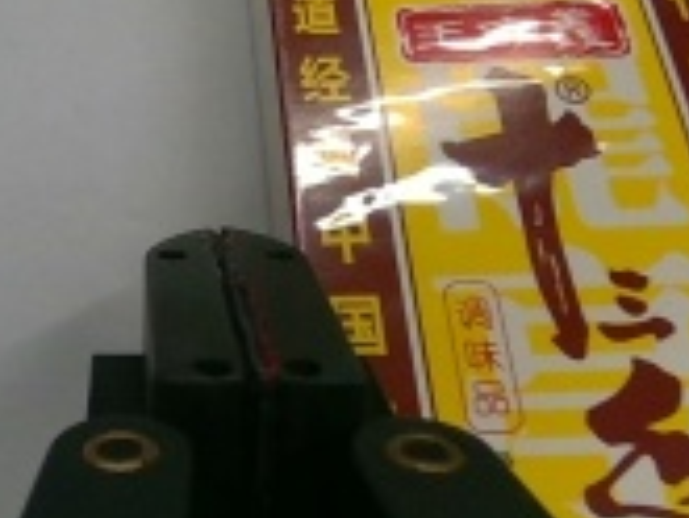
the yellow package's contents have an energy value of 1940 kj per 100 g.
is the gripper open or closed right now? it looks closed, with the two black fingers pressed together.
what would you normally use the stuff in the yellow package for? it's normally used for adding flavor to food when cooking.
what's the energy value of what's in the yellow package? it's 1940 kj per 100 g.
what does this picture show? a black gripper in front of a shiny yellow and dark red package with chinese characters on it, against a plain grey surface.
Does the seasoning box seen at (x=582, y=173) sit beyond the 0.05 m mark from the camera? yes
